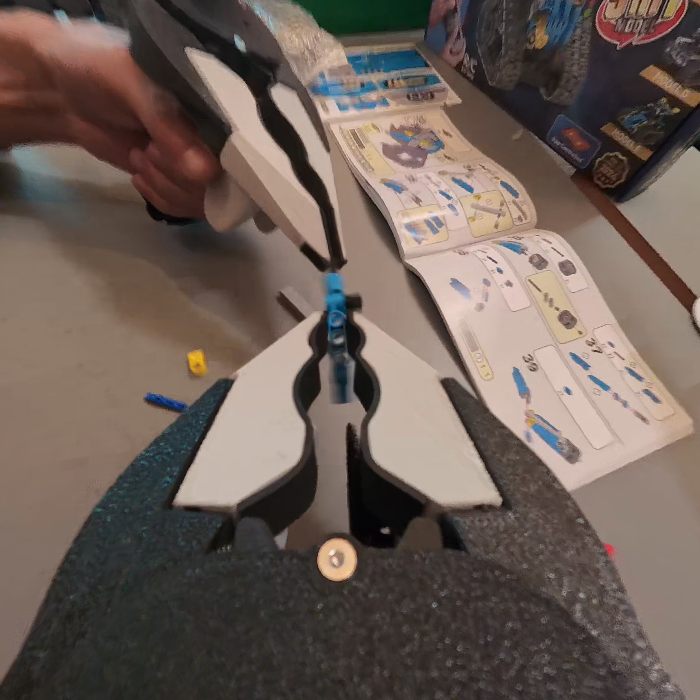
depth at the open picture-and-number instruction booklet at [514, 321] = 238 millimetres.
depth at the spot at [130, 184] = 269 millimetres.
depth at the little blue tag at [573, 141] = 326 millimetres.
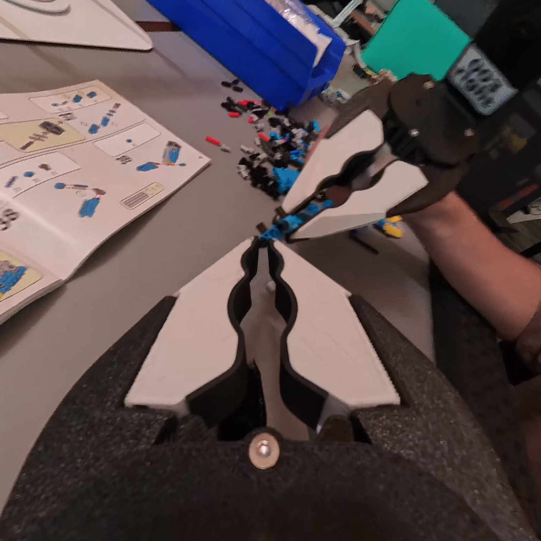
depth at the spot at [168, 316] = 86 millimetres.
depth at the white sign at [477, 80] = 179 millimetres.
depth at the open instruction booklet at [51, 185] = 173 millimetres.
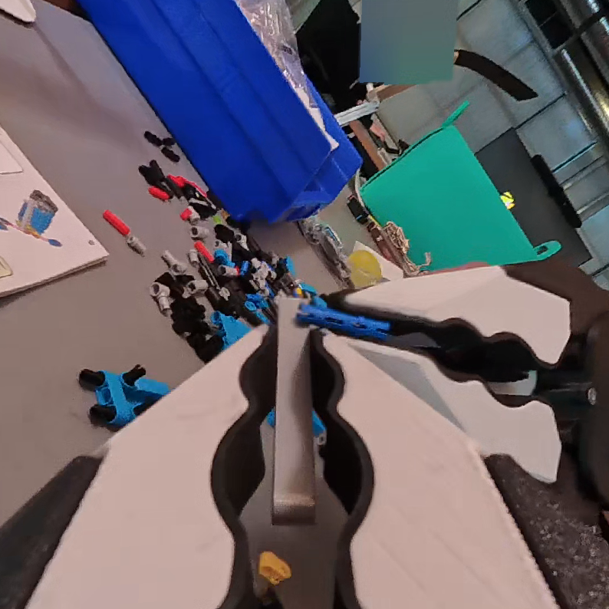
depth at the spot at [485, 327] = 185 millimetres.
depth at the flat grey beam at [294, 419] = 126 millimetres.
depth at the spot at [80, 334] = 257 millimetres.
